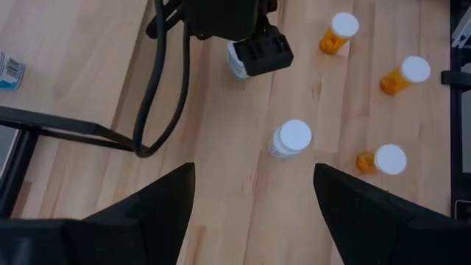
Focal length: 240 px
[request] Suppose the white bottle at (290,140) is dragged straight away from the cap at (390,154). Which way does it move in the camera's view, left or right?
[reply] Left
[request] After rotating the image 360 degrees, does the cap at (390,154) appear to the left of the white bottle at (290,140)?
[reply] No
